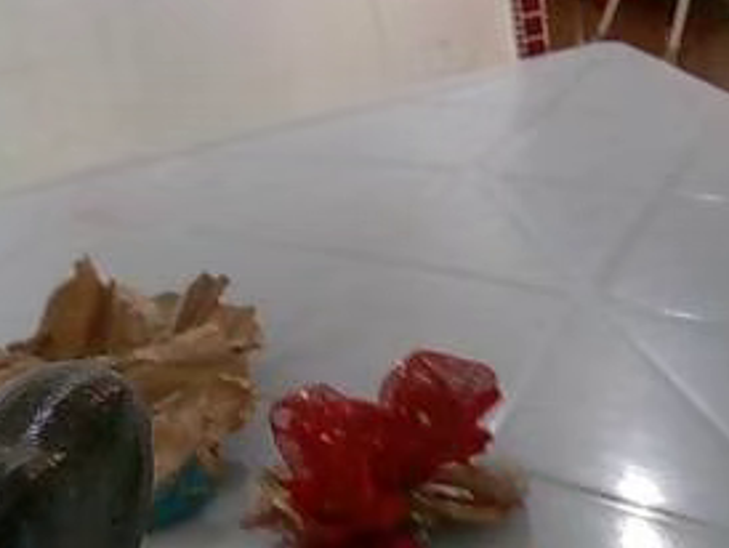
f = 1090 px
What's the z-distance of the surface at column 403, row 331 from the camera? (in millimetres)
Its depth is about 429 mm.
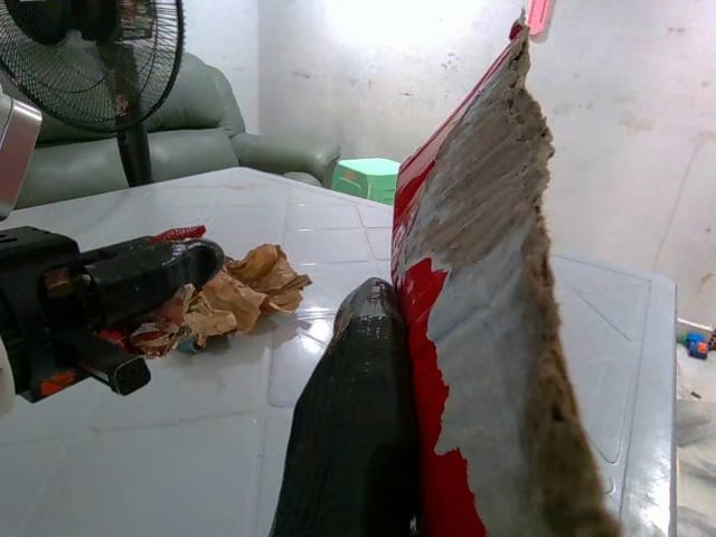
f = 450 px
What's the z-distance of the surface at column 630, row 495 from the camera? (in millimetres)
Its depth is about 268 mm.
